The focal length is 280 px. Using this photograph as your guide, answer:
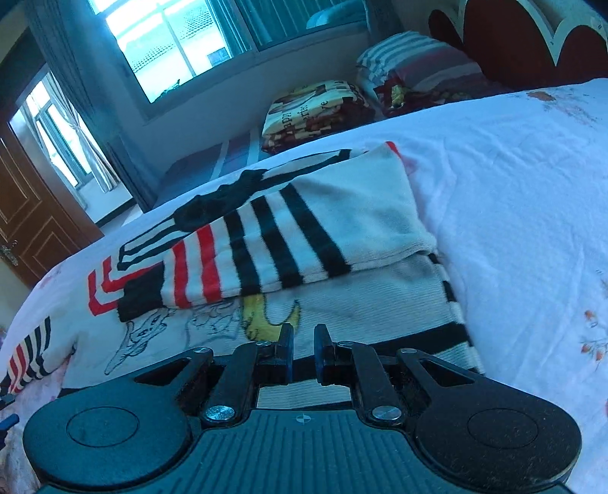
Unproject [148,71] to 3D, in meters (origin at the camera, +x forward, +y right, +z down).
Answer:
(1.387, -1.059, -1.306)

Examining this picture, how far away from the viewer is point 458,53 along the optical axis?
84.3 cm

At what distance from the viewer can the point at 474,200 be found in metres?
0.221

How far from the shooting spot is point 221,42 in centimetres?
139.0

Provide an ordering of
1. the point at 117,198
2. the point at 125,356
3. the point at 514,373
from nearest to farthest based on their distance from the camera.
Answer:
the point at 514,373 < the point at 125,356 < the point at 117,198

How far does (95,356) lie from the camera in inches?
9.67

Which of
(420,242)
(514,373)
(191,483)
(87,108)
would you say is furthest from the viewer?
(87,108)

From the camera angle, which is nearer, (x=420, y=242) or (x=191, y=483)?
(x=191, y=483)

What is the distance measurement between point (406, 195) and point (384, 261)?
80mm

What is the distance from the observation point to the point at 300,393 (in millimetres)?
152

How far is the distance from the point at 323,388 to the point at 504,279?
0.141 m

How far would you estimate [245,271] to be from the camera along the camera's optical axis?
251 millimetres

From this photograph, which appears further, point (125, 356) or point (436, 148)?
point (436, 148)

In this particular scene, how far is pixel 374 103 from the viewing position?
1.152 metres

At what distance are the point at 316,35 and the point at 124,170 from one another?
4.885ft

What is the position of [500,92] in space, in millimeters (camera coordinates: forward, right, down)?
(846, 866, -744)

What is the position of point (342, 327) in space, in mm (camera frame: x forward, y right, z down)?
(181, 25, 43)

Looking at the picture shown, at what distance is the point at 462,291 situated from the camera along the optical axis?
16.7 cm

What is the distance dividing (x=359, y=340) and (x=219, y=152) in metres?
1.599

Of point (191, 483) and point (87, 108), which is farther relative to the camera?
point (87, 108)

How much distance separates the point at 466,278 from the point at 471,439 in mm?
153

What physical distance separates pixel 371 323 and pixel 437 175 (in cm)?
18.6

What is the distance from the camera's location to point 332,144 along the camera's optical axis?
38.8 centimetres
